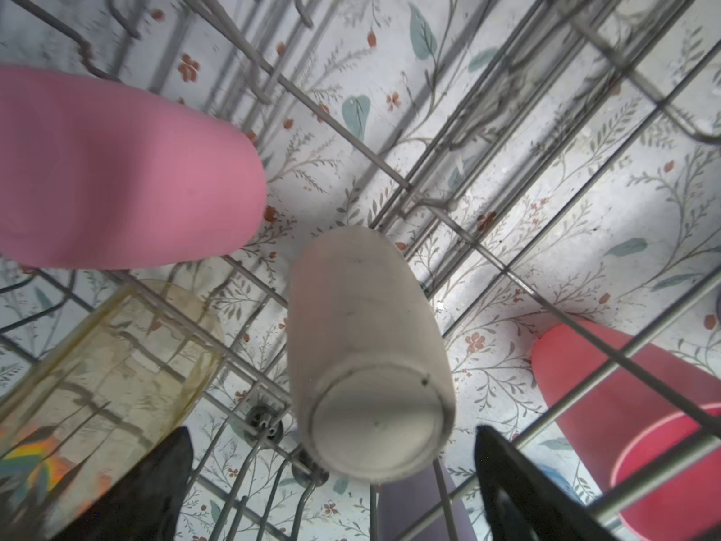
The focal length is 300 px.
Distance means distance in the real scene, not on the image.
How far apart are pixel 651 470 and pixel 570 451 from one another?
0.623 ft

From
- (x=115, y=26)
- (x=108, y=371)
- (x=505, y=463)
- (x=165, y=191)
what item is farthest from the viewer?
(x=115, y=26)

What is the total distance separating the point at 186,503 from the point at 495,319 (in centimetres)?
35.8

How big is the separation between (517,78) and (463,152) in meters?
0.05

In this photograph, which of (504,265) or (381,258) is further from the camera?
(504,265)

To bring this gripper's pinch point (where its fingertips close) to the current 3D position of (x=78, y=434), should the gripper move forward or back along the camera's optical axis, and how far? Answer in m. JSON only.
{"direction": "forward", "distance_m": 0.019}

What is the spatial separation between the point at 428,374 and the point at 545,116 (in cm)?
19.2

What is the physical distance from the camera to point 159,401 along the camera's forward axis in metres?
0.14

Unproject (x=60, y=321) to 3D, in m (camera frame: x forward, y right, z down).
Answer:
(0.261, -0.284, 0.045)

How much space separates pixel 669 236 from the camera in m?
0.22

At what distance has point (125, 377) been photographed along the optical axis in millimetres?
136

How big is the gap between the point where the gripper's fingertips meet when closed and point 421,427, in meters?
0.03

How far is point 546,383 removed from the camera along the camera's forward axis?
0.733 ft

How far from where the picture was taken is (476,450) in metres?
0.10

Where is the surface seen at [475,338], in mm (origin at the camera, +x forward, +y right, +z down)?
(248, 89, 50)

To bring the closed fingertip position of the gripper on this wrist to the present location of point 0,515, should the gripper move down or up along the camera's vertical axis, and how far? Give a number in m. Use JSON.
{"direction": "down", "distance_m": 0.025}

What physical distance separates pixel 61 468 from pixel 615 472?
235 millimetres

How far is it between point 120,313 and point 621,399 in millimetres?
264

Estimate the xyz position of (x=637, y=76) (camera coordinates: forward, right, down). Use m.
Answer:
(0.200, 0.166, -0.109)

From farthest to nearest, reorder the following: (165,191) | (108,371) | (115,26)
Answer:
(115,26)
(108,371)
(165,191)

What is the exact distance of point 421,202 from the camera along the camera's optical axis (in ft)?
0.73

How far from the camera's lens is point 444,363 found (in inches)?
4.13

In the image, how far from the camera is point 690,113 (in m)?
0.20

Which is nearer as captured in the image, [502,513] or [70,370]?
[502,513]

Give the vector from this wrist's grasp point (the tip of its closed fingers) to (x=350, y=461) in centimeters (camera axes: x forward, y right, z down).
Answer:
(1.0, 0.6, 1.0)

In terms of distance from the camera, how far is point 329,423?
3.79 inches

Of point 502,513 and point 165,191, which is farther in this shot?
point 165,191
